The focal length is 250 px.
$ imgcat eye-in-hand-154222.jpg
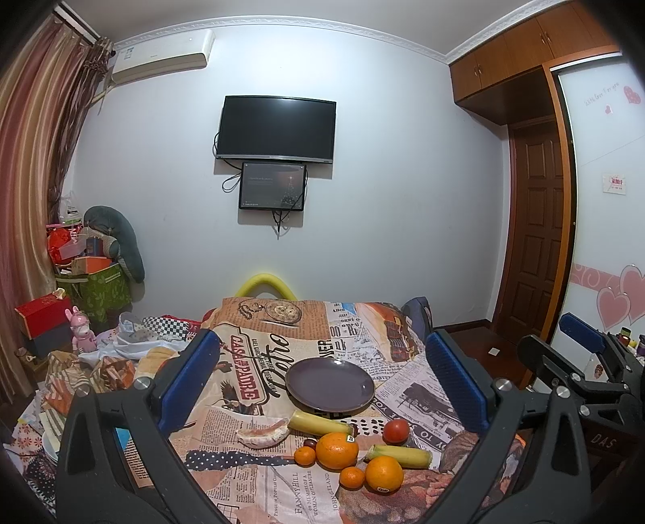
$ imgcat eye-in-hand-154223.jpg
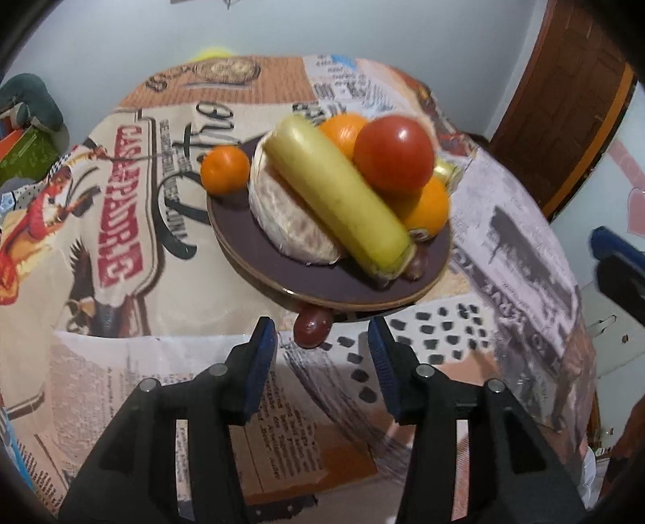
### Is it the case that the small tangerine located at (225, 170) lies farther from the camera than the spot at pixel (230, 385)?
Yes.

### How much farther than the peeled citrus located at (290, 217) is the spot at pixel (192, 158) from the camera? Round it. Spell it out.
Seven centimetres.

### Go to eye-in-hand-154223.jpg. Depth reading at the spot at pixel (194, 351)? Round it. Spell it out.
Twelve centimetres.

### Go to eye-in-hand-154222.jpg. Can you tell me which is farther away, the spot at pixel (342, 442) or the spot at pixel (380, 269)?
The spot at pixel (380, 269).

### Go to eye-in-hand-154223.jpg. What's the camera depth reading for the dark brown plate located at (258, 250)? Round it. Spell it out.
Fourteen centimetres.

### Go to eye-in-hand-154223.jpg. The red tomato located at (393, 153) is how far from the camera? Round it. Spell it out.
Eleven centimetres.

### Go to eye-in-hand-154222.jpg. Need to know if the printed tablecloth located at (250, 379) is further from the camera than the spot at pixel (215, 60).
No.

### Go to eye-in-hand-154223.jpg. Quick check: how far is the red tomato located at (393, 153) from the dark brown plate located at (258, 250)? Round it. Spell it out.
Nine centimetres.

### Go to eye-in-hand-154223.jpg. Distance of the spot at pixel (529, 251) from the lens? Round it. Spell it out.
Twenty-one centimetres.

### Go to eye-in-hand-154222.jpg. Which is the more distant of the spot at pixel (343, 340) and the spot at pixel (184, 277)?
The spot at pixel (184, 277).

